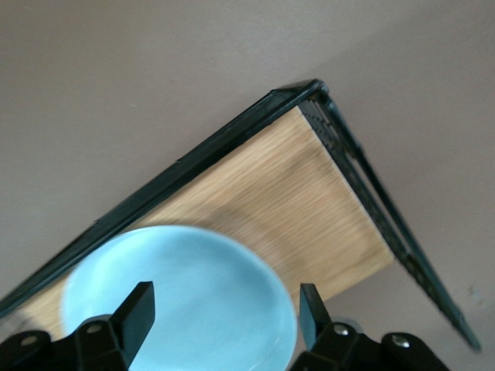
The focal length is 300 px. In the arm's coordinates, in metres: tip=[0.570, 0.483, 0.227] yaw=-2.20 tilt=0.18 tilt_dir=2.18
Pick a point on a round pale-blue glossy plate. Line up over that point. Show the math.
Round pale-blue glossy plate: at (226, 317)
Where the gripper would land: (238, 245)
Offset right in the picture: about -0.012 m
Offset up in the picture: about -0.072 m
Picture right, in the arm's axes = (cos(yaw), sin(yaw)) = (cos(-2.20), sin(-2.20)) = (-0.589, -0.808)
Picture up, in the arm's axes = (-sin(yaw), cos(yaw)) = (0.808, -0.589)
Move = offset right * picture right + offset up * picture up = -0.012 * (-0.589, -0.808) + (-0.072) * (0.808, -0.589) = (-0.051, 0.052) m
New position = tip + move = (0.570, 0.483) + (-0.051, 0.052) = (0.519, 0.535) m
Distance to move = sqrt((-0.051)^2 + 0.052^2) = 0.073 m
Lined up before the move (within 0.02 m)? 0.073 >= 0.02, so no
